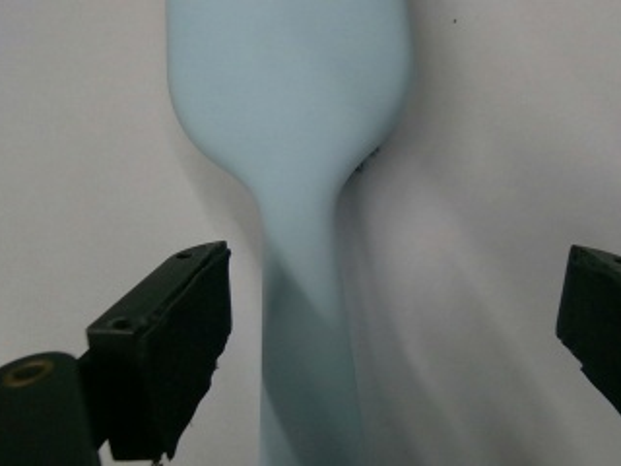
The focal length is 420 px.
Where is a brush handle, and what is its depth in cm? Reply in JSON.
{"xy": [311, 420], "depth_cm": 10.6}
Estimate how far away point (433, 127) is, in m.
0.147
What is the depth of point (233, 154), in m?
0.115
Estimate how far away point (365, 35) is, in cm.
11.4
